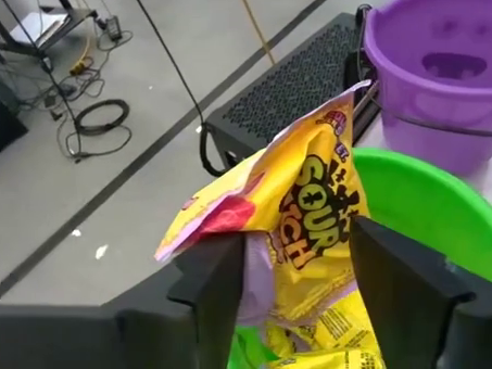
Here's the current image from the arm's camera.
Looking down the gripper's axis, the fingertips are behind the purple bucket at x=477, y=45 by 288 millimeters.
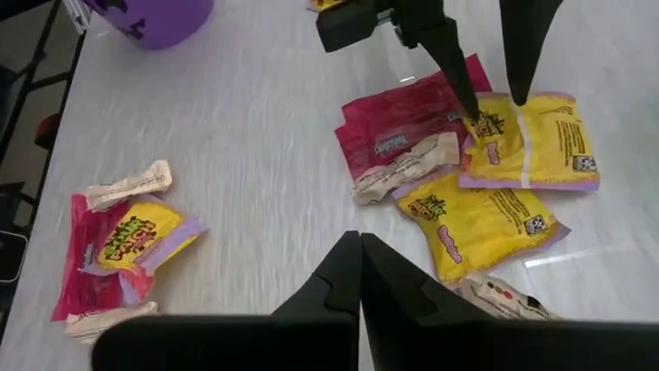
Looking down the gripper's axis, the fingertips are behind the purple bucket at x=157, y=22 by 283 millimeters.
